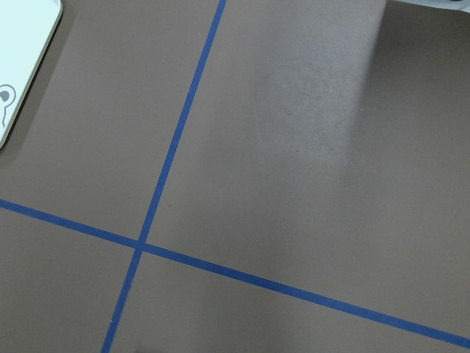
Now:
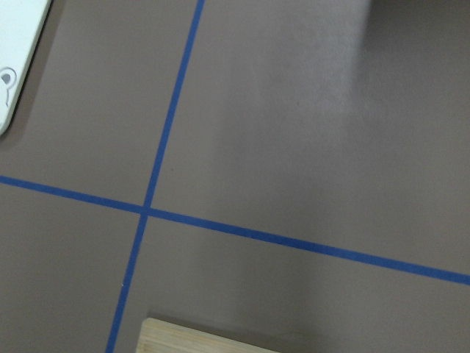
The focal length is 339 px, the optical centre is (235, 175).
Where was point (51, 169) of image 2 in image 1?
[45, 195]
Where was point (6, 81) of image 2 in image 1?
[5, 99]
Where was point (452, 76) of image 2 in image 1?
[441, 138]
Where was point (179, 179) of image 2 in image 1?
[176, 216]
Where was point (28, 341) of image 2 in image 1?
out of view
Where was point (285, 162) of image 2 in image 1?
[282, 208]
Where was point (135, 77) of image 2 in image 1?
[139, 110]
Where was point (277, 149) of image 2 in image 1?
[276, 194]
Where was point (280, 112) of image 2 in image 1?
[280, 158]
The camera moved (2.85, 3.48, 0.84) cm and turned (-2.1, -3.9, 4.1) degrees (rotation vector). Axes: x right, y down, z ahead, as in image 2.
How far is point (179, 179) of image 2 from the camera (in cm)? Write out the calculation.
Same point in image 1: (176, 216)
Lens distortion: small
Corrected for the turn = (176, 216) rotated by (2.1, 3.9, -4.1) degrees = (202, 206)
Shift in y = 206 - 179 = 27 px
Pixels from centre = 206 - 175 = 31 px
Depth = (focal length · move down - pixels from centre · move ahead) / shift = (339 · 3.48 - 31 · 0.84) / 27 = (1179.72 - 26.04) / 27 = 1153.68 / 27 = 42.7 cm
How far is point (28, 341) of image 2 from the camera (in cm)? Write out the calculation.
Same point in image 1: out of view, so can't triangulate
Depth by eye ≈ 42.1 cm
